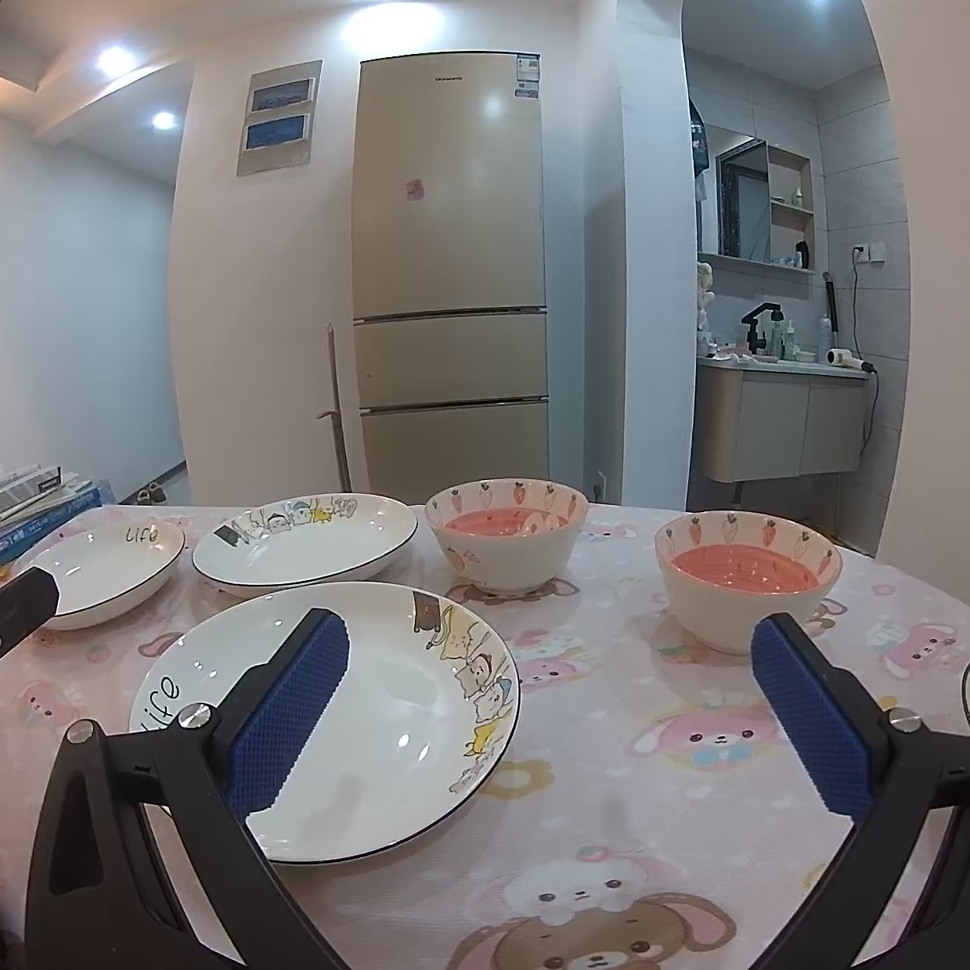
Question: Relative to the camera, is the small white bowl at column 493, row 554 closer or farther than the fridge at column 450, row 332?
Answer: Closer

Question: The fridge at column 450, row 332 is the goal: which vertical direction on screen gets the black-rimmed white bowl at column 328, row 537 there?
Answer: Up

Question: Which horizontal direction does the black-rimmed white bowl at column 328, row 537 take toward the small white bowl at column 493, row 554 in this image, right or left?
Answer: Right

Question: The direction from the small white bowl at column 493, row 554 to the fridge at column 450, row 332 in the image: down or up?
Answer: Up

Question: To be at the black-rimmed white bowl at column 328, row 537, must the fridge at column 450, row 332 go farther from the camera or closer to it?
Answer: Closer

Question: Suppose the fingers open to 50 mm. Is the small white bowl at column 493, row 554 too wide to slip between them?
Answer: Yes

